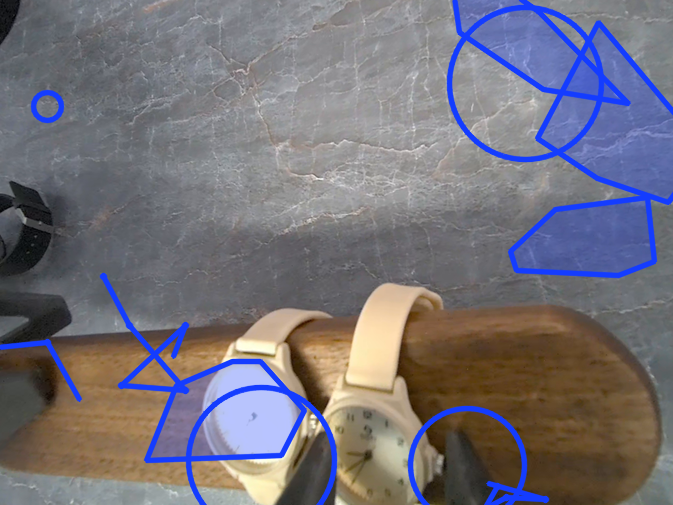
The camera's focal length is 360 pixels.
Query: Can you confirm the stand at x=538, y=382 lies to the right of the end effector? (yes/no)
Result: yes
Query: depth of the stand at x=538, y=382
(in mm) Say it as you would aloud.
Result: eighty-seven millimetres
